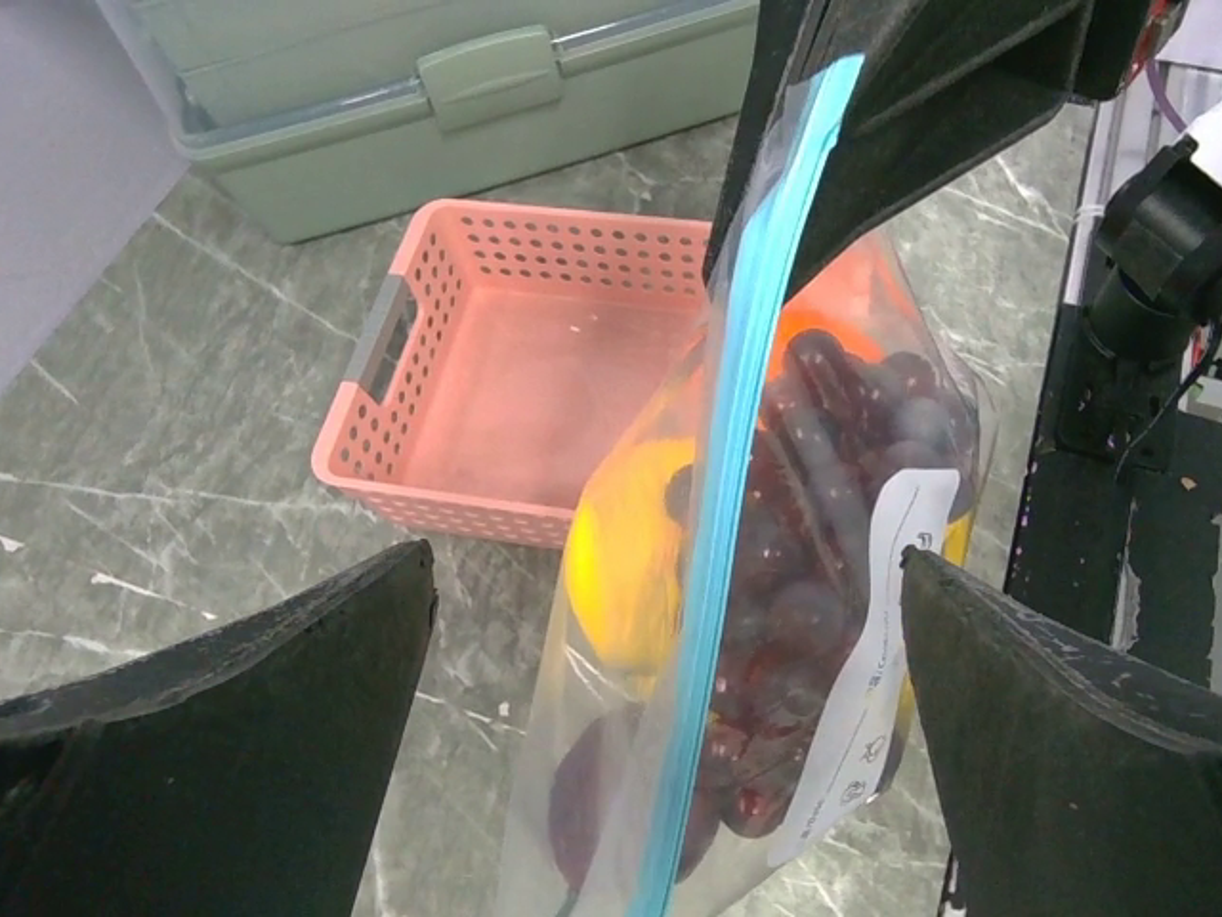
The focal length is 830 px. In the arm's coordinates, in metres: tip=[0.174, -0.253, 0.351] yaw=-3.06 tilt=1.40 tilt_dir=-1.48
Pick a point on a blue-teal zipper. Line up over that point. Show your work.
Blue-teal zipper: pixel (770, 237)
Where the gripper would land: (725, 804)
Error right in the picture ≈ 0.019 m
Error up in the picture ≈ 0.039 m
Picture right, in the arm's axes = (cos(yaw), sin(yaw)) = (cos(-3.06), sin(-3.06)) = (-0.997, -0.082)
Picture up, in the arm's axes = (-sin(yaw), cos(yaw)) = (0.082, -0.997)
Move = error right * picture right + error up * picture up = 0.019 * (-0.997, -0.082) + 0.039 * (0.082, -0.997) = (-0.016, -0.040) m
Target = tip + move = (0.174, -0.253) + (-0.016, -0.040) = (0.158, -0.293) m
Distance to move = sqrt((-0.016)^2 + (-0.040)^2) = 0.043 m
Lined up before the move (within 0.02 m)? 0.043 >= 0.02, so no
